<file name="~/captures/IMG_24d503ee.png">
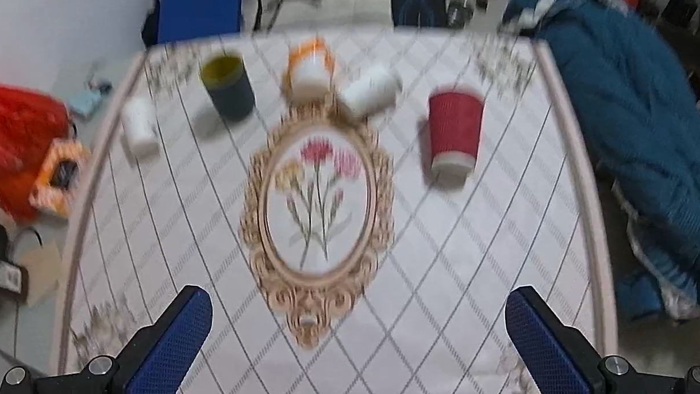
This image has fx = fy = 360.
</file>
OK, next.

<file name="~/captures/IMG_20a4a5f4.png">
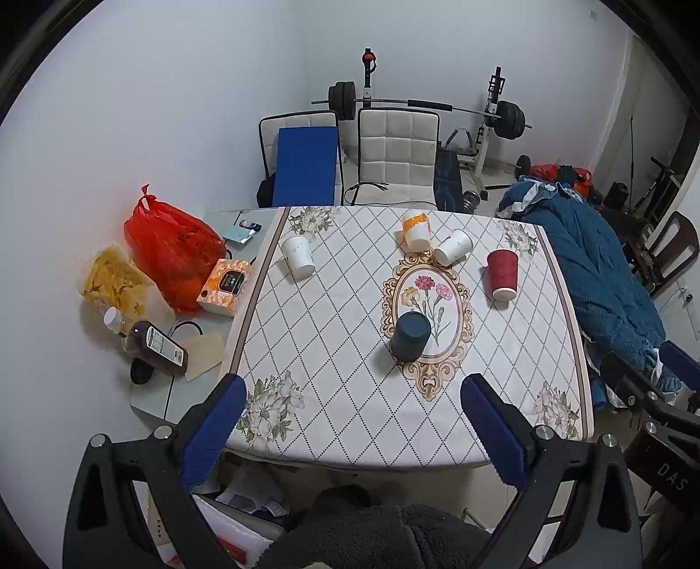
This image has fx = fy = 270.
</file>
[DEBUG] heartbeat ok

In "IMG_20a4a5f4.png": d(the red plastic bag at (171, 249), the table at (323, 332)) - 16.6 inches.
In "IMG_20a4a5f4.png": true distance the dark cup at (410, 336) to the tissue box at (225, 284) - 17.2 inches.
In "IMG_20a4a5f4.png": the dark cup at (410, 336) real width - 2.5 inches.
